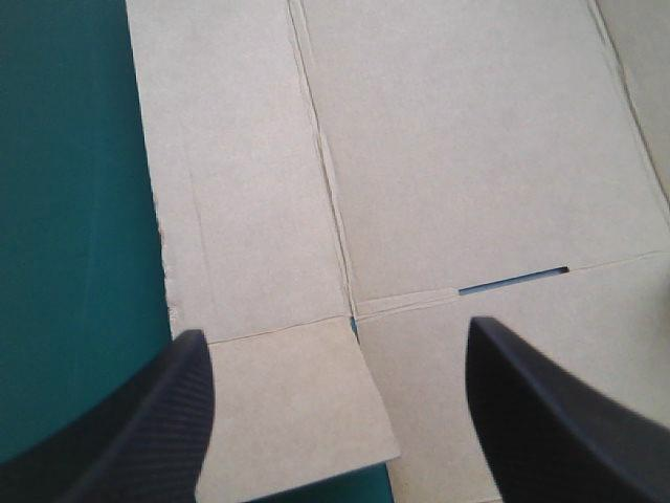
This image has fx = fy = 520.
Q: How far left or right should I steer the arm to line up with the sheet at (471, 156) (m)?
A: right: 0.085
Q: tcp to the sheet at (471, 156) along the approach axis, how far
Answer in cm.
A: 20.4
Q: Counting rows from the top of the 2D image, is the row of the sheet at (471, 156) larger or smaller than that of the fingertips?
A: smaller
